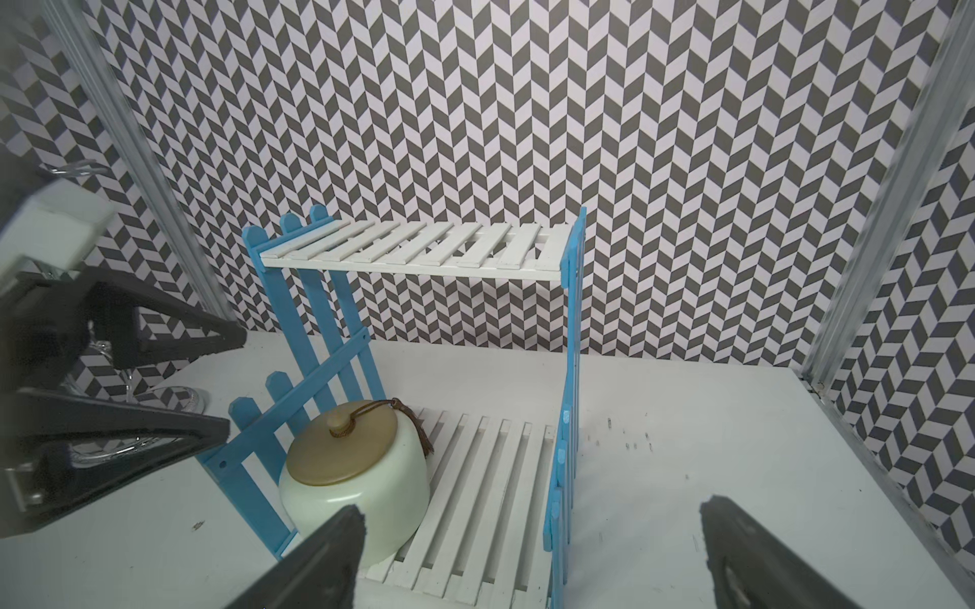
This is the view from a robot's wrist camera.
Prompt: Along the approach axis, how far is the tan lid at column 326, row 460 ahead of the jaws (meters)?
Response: 0.162 meters

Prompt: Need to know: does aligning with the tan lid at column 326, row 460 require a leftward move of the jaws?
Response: yep

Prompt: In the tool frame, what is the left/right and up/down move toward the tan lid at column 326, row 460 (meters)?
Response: left by 0.176 meters, down by 0.161 meters

